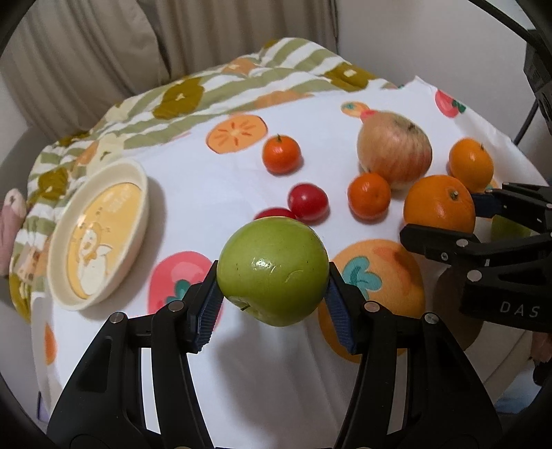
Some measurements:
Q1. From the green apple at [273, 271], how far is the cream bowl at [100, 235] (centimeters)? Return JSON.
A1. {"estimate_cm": 24.1}

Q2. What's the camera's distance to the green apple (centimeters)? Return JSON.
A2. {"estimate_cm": 8.1}

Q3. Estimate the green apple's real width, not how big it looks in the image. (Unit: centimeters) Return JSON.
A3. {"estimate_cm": 5.2}

